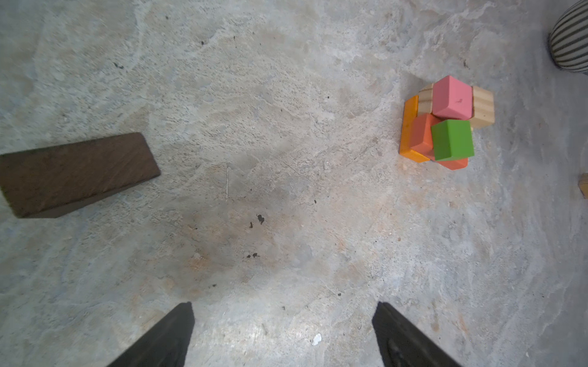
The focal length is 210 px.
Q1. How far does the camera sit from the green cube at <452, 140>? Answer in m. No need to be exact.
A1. 0.18 meters

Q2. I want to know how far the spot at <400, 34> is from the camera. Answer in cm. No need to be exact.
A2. 23 centimeters

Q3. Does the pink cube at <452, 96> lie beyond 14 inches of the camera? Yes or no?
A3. No

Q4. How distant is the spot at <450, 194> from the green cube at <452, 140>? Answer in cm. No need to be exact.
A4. 9 centimeters

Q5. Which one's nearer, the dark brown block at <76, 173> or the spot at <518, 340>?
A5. The dark brown block at <76, 173>

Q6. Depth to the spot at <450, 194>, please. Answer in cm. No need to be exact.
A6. 24 centimeters

